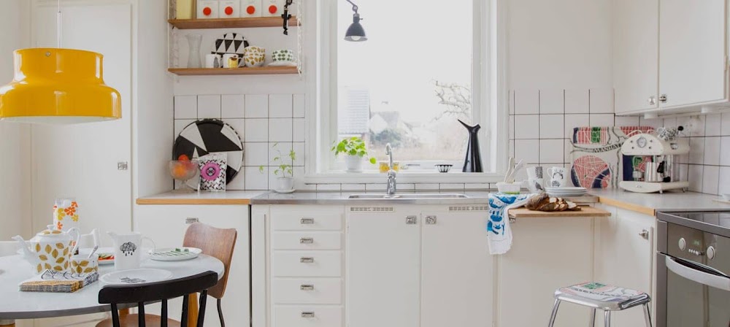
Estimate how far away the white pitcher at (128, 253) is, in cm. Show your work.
Edge pixels: (113, 247), (155, 247)
Physical span ≈ 13.5 cm
Span in the image = 155 - 113 = 42 px
Focal length ≈ 550 px
Depth = focal length × physical span / span in the image = 550 × 13.5 / 42 = 176.8 cm
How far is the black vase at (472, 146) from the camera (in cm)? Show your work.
Edge pixels: (461, 119), (464, 172)
Physical span ≈ 33.0 cm
Span in the image = √((464 - 461)² + (172 - 119)²) = 53 px
Depth = focal length × physical span / span in the image = 550 × 33.0 / 53 = 342.5 cm
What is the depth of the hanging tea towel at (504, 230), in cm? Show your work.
Edge pixels: (502, 193), (502, 254)
Physical span ≈ 31.4 cm
Span in the image = 254 - 193 = 61 px
Depth = focal length × physical span / span in the image = 550 × 31.4 / 61 = 283.1 cm
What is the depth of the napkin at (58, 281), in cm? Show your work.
Edge pixels: (24, 281), (93, 282)
Physical span ≈ 20.2 cm
Span in the image = √((93 - 24)² + (282 - 281)²) = 69 px
Depth = focal length × physical span / span in the image = 550 × 20.2 / 69 = 161.0 cm
